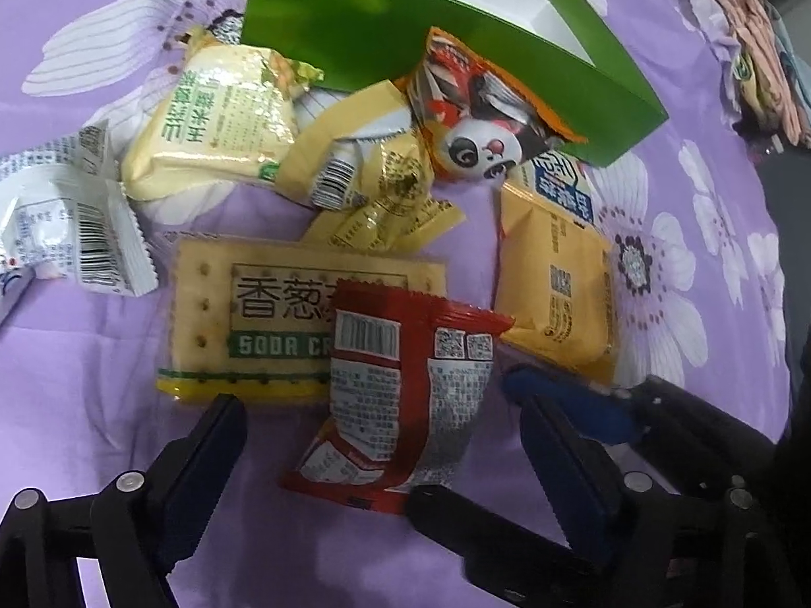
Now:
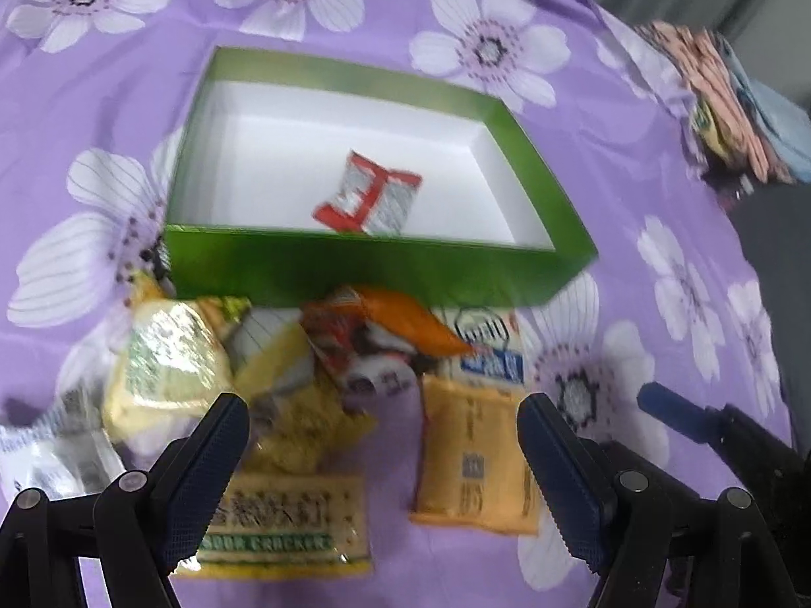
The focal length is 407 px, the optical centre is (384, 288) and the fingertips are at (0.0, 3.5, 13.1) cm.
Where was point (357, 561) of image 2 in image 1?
[432, 375]
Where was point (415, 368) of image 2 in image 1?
[522, 145]
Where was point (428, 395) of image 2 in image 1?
[507, 207]
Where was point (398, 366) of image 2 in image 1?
[508, 139]
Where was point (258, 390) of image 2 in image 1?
[336, 136]
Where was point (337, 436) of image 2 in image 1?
[420, 220]
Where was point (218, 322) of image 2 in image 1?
[289, 78]
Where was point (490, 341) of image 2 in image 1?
[561, 176]
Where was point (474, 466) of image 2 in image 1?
[562, 281]
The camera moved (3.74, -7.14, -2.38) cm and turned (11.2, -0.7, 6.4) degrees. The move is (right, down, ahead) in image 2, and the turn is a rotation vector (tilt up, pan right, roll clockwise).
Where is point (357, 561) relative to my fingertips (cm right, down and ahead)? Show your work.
Same point in image 1: (432, 375)
Lens distortion: too large to triangulate
Depth by eye ≈ 15.9 cm
Right of the camera ≈ -1.3 cm
Down from the camera ≈ 12.8 cm
From the fingertips = (right, down, depth) - fingertips = (-1.3, 12.8, 15.9) - (0.0, 3.5, 13.1) = (-1.3, 9.3, 2.8) cm
Would closing now pinch that exact spot? no
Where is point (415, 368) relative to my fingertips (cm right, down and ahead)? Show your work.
Same point in image 1: (522, 145)
Lens distortion: too large to triangulate
Depth by eye ≈ 18.2 cm
Right of the camera = (x - centre x) · depth / focal length = (415 - 384) · 18.2 / 407 = 1.4 cm
Down from the camera = (y - centre y) · depth / focal length = (368 - 288) · 18.2 / 407 = 3.6 cm
From the fingertips = (right, down, depth) - fingertips = (1.4, 3.6, 18.2) - (0.0, 3.5, 13.1) = (1.4, 0.1, 5.1) cm
Would closing now pinch that exact spot? no
